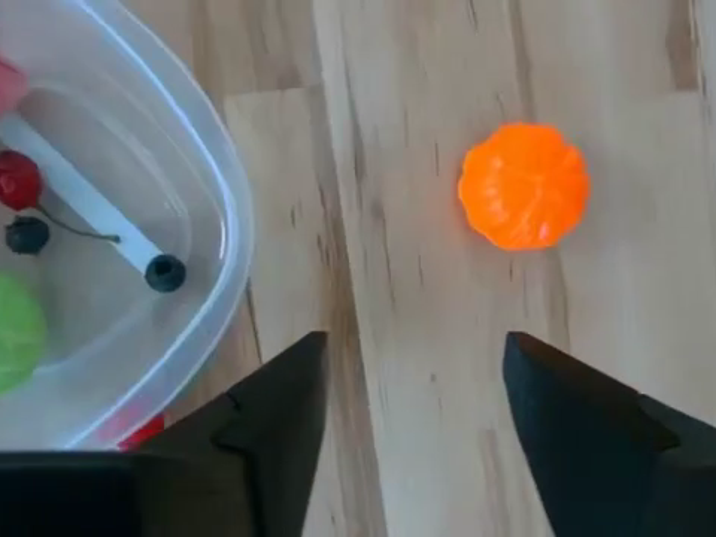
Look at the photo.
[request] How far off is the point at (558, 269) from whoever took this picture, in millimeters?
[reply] 222 mm.
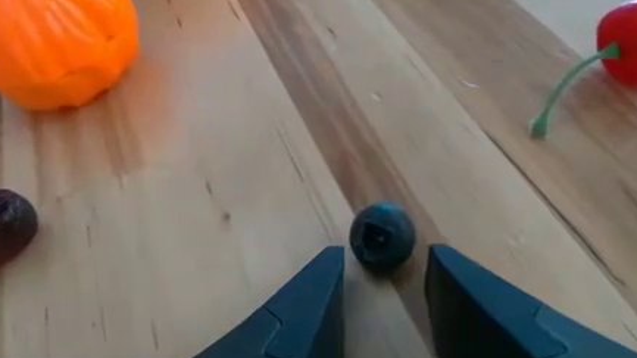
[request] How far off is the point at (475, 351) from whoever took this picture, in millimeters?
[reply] 76 mm.
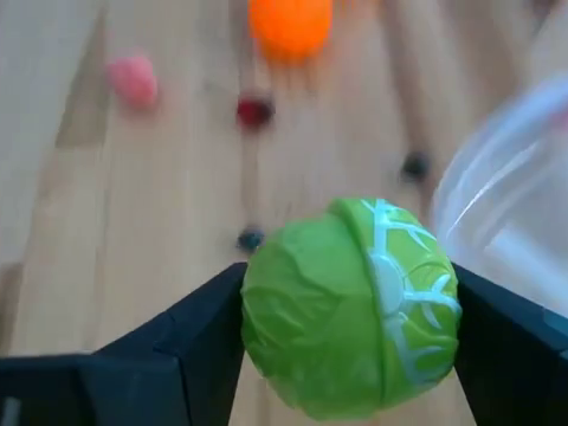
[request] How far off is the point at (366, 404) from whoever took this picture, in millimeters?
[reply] 78 mm.
